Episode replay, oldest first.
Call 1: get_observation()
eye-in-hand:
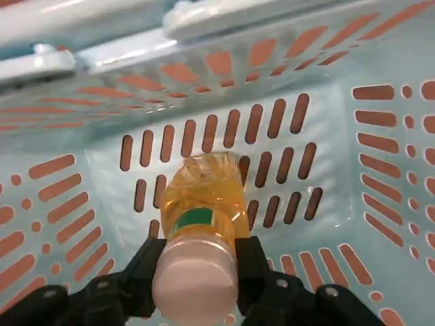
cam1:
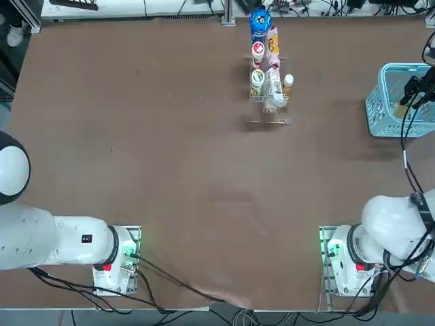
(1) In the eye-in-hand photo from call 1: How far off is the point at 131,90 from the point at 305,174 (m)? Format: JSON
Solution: {"answer_m": 0.190}
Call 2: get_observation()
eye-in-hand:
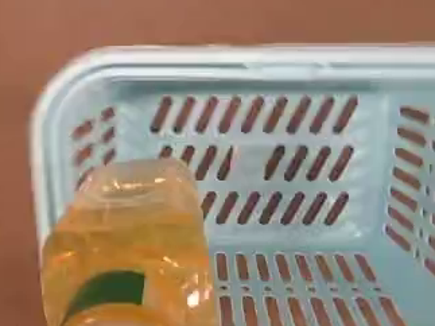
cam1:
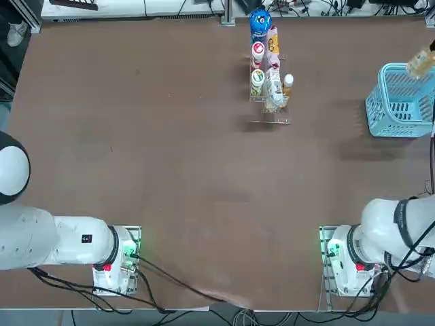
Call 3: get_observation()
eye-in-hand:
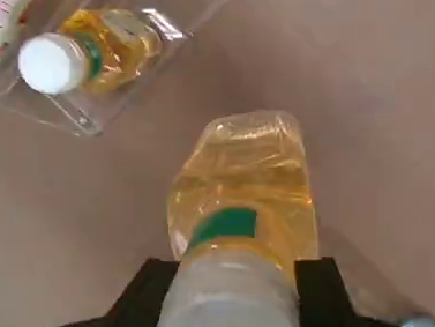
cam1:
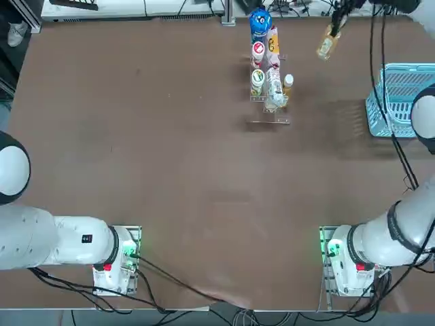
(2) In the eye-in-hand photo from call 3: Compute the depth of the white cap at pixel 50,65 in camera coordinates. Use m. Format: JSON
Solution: {"answer_m": 0.319}
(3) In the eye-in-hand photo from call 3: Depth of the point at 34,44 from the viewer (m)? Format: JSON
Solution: {"answer_m": 0.317}
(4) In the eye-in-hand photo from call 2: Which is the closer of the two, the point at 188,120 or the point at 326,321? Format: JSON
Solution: {"answer": "point at 326,321"}
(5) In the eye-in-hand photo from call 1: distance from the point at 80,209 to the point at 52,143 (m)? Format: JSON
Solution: {"answer_m": 0.066}
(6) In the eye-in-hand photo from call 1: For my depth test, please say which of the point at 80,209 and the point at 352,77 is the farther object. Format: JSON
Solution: {"answer": "point at 80,209"}
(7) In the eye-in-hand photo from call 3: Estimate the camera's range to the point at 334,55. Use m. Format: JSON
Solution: {"answer_m": 0.436}
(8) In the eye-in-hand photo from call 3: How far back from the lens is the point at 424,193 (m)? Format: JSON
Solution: {"answer_m": 0.469}
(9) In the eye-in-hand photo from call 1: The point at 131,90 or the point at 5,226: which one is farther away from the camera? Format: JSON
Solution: {"answer": "point at 5,226"}
